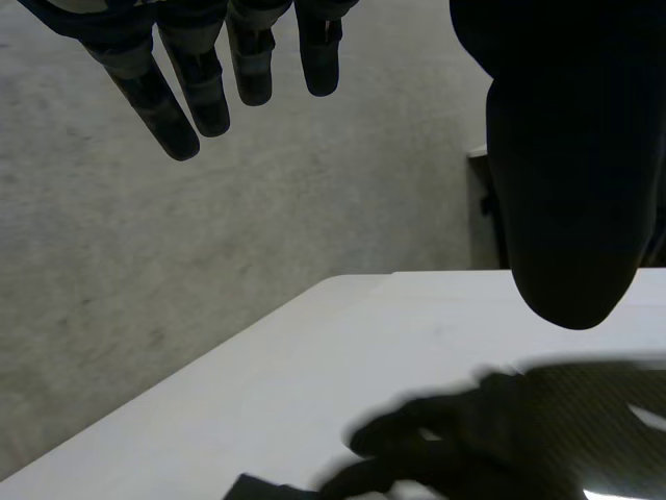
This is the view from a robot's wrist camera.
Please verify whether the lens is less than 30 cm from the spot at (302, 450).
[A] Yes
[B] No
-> B
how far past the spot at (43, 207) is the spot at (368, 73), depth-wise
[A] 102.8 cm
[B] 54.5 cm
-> B
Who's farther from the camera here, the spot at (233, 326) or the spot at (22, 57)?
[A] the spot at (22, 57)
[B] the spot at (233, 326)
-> B
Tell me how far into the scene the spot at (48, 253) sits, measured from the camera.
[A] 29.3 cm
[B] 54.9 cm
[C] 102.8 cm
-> B
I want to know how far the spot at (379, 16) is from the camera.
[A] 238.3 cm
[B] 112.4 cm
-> B
